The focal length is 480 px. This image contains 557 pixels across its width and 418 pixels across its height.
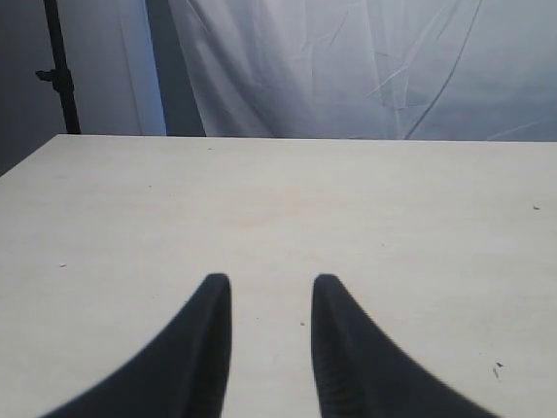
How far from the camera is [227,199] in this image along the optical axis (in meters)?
0.502

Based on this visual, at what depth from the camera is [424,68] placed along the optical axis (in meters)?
0.691

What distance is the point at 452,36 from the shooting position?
663 mm

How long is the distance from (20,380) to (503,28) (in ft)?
2.224

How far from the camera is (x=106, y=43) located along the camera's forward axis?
849mm

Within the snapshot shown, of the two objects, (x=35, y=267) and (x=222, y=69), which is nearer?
(x=35, y=267)

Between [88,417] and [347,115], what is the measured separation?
71.7 cm

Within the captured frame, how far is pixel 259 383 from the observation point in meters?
0.314

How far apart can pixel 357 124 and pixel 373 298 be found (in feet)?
1.405

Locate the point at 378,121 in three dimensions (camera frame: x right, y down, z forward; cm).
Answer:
(15.6, -13.7, 74.1)

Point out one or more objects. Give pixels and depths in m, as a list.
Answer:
- dark stand pole (56,50): 0.667 m

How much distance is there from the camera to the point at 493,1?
63.3cm

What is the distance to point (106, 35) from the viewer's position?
0.841m

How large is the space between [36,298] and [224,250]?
0.503 feet

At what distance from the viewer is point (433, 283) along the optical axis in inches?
15.32

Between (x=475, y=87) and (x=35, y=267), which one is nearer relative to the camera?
(x=35, y=267)

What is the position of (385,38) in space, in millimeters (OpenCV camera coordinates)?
(153, -244, 678)

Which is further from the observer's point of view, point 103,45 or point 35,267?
point 103,45
